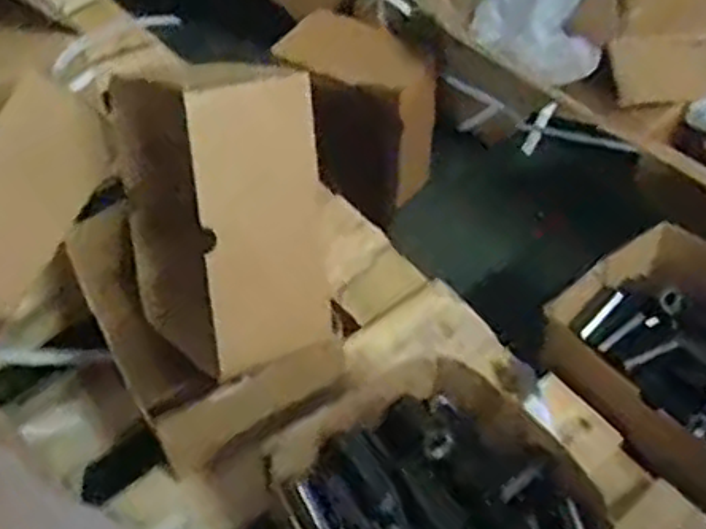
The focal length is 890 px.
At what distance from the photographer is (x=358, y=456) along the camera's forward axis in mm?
597

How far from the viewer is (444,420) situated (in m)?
0.612

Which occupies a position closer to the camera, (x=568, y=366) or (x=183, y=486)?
(x=183, y=486)

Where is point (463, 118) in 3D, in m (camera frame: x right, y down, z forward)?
(0.117, -0.156, 0.951)

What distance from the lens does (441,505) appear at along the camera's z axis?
22.56 inches

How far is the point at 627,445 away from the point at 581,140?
336mm

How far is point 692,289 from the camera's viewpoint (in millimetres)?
719

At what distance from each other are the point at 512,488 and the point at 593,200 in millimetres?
412

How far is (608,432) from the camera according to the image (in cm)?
68.8

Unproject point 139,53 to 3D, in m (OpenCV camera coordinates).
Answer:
(-0.223, -0.220, 0.910)

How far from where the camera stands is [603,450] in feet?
2.234

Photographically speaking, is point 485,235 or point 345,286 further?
point 485,235

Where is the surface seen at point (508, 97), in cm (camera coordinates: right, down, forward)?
(16.0, -17.3, 92.4)

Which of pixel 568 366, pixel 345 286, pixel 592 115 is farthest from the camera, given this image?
pixel 592 115

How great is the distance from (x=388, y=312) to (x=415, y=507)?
0.748ft

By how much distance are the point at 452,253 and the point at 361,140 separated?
0.534ft

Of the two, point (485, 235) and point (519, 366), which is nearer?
point (519, 366)

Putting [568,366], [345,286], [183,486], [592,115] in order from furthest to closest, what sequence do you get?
1. [592,115]
2. [345,286]
3. [568,366]
4. [183,486]

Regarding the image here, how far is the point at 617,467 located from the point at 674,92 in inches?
21.31

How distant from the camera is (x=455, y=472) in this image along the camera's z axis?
1.930 ft

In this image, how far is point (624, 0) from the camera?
0.993 meters

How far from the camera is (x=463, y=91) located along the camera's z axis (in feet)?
3.063
